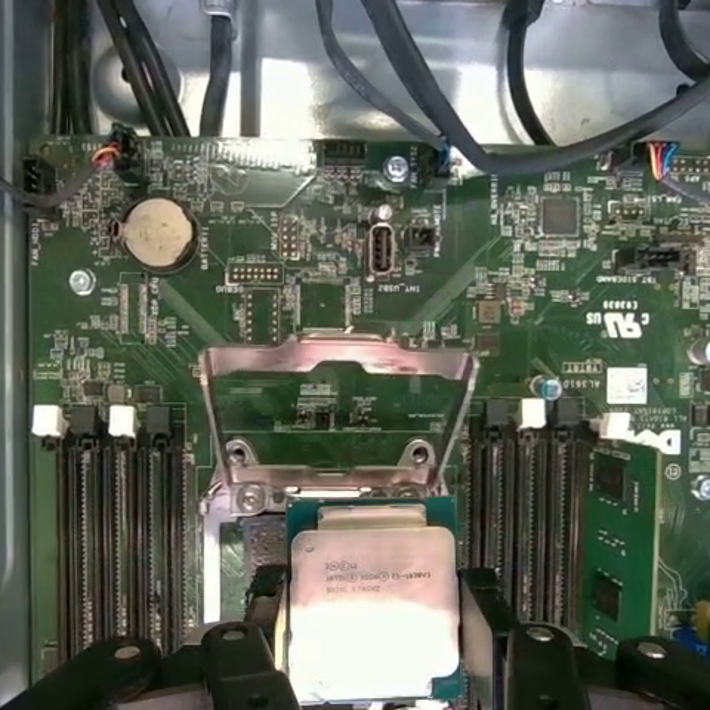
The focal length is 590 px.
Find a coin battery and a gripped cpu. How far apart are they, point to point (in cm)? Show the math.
Coin battery: at (156, 235), depth ≈ 17.1 cm
Gripped cpu: at (370, 613), depth ≈ 14.7 cm
Offset in the image plane ≈ 11.7 cm
Depth offset = 17.1 − 14.7 = 2.4 cm
Total distance = √(offset in the image plane² + depth offset²) = √(11.7² + 2.4²) = 11.9 cm
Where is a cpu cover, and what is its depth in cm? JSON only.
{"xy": [333, 360], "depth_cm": 18.0}
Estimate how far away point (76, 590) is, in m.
0.176
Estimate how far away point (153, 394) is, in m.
0.177
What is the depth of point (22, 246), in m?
0.174
